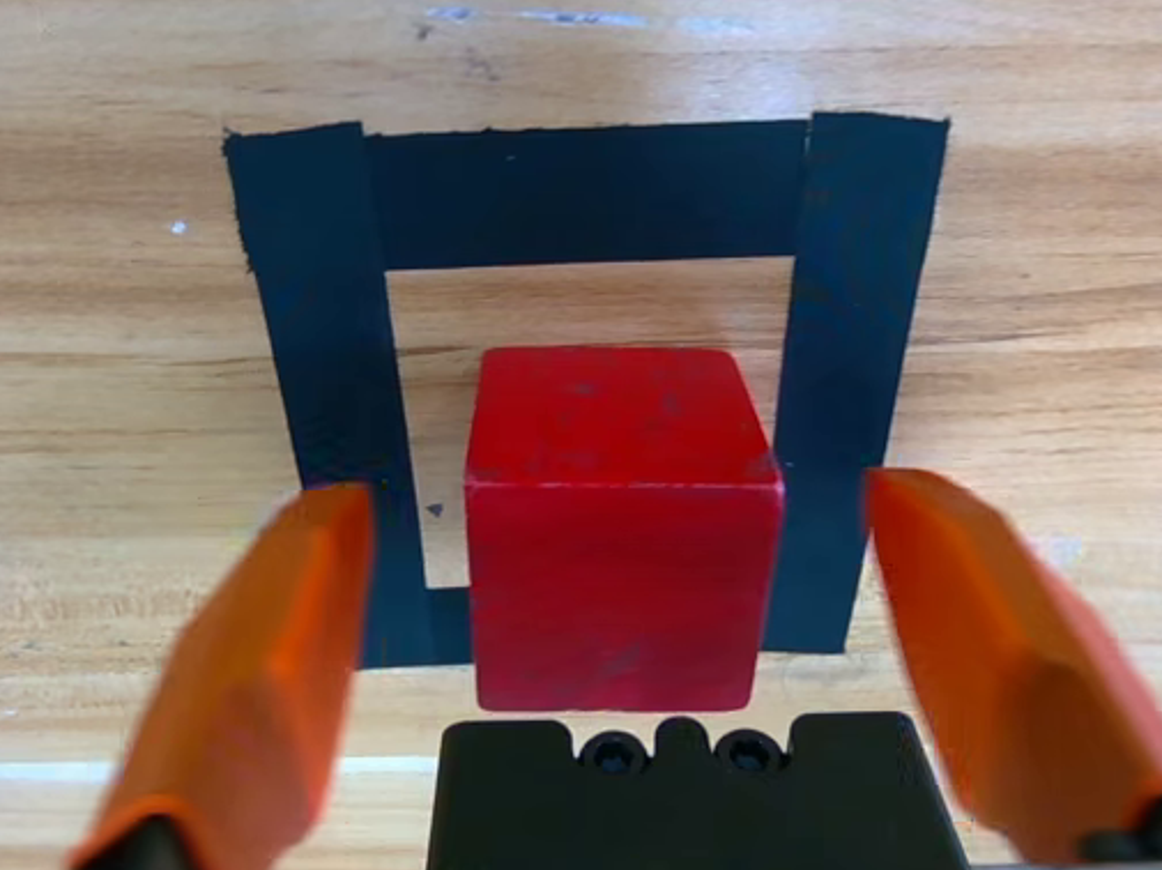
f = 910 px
Q: Width across the red cube @ <620, 477>, please. [centimeters] No need to be exact. Format: JSON
A: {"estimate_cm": 4}
Q: distance camera the red cube @ <620, 477>
[centimeters] No need to be exact. Format: JSON
A: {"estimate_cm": 11}
Q: What would the red cube @ <620, 477> measure tip to tip? [centimeters] No need to be exact. Format: JSON
A: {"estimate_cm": 5}
